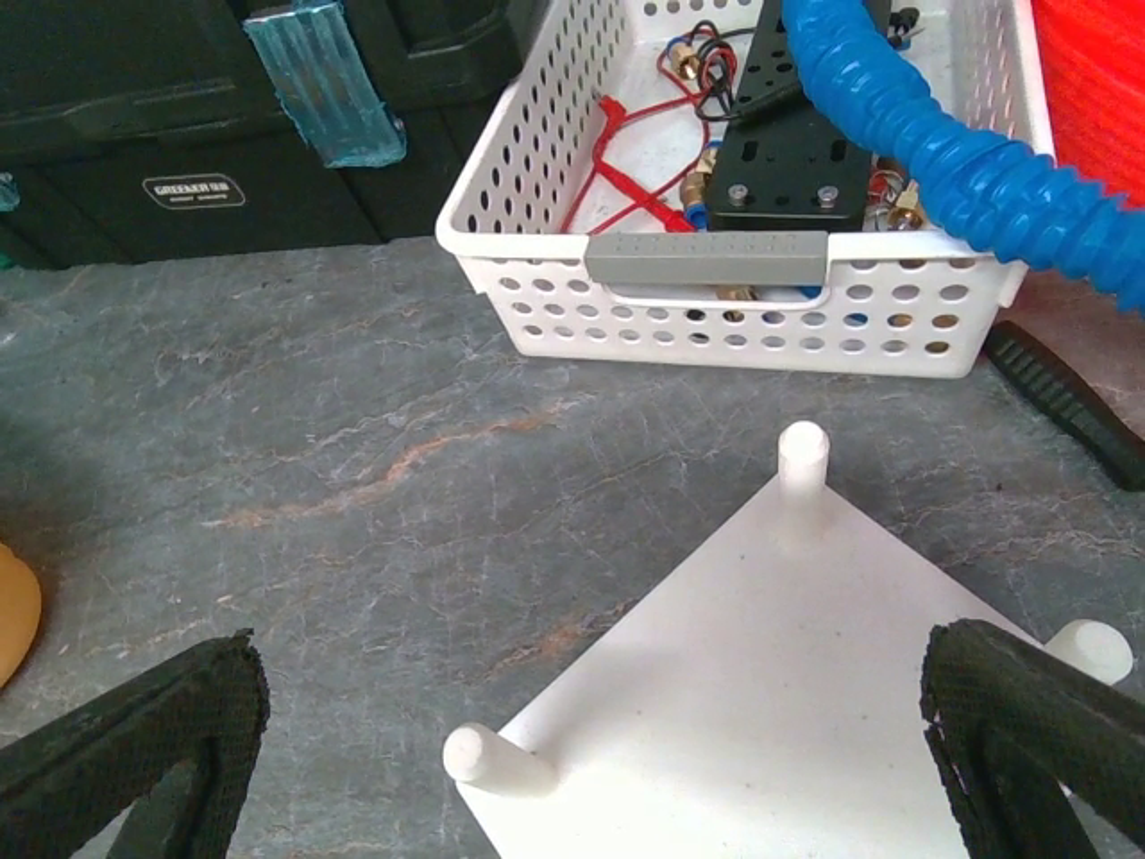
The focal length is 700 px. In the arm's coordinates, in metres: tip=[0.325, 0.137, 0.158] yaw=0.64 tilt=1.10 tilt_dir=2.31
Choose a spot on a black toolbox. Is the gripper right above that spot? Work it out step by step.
Black toolbox: at (152, 147)
Spot straight below the gripper: (673, 799)
Offset right in the picture ≈ -0.235 m
Offset up in the picture ≈ 0.292 m
Picture right, in the arm's axes = (cos(yaw), sin(yaw)) = (cos(0.64), sin(0.64)) = (0.802, 0.597)
Picture up, in the arm's axes = (-sin(yaw), cos(yaw)) = (-0.597, 0.802)
Move = offset right × picture right + offset up × picture up = -0.235 × (0.802, 0.597) + 0.292 × (-0.597, 0.802) = (-0.363, 0.094) m
Goal = tip + move = (0.325, 0.137) + (-0.363, 0.094) = (-0.038, 0.231) m
Distance to move = √((-0.363)² + 0.094²) = 0.375 m
Lined up (within 0.02 m)? 0.375 ≥ 0.02, so no
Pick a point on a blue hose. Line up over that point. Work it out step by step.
Blue hose: at (995, 195)
Spot straight below the gripper: (673, 799)
Offset right in the picture ≈ 0.104 m
Offset up in the picture ≈ 0.126 m
Picture right, in the arm's axes = (cos(yaw), sin(yaw)) = (cos(0.64), sin(0.64)) = (0.802, 0.597)
Picture up, in the arm's axes = (-sin(yaw), cos(yaw)) = (-0.597, 0.802)
Move = offset right × picture right + offset up × picture up = 0.104 × (0.802, 0.597) + 0.126 × (-0.597, 0.802) = (0.008, 0.163) m
Goal = tip + move = (0.325, 0.137) + (0.008, 0.163) = (0.333, 0.300) m
Distance to move = √(0.008² + 0.163²) = 0.163 m
Lined up before the move (within 0.02 m)? 0.163 ≥ 0.02, so no
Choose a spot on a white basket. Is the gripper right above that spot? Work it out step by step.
White basket: at (907, 303)
Spot straight below the gripper: (673, 799)
Offset right in the picture ≈ 0.095 m
Offset up in the picture ≈ 0.143 m
Picture right, in the arm's axes = (cos(yaw), sin(yaw)) = (cos(0.64), sin(0.64)) = (0.802, 0.597)
Picture up, in the arm's axes = (-sin(yaw), cos(yaw)) = (-0.597, 0.802)
Move = offset right × picture right + offset up × picture up = 0.095 × (0.802, 0.597) + 0.143 × (-0.597, 0.802) = (-0.009, 0.171) m
Goal = tip + move = (0.325, 0.137) + (-0.009, 0.171) = (0.316, 0.308) m
Distance to move = √((-0.009)² + 0.171²) = 0.171 m
Lined up (within 0.02 m)? 0.171 ≥ 0.02, so no
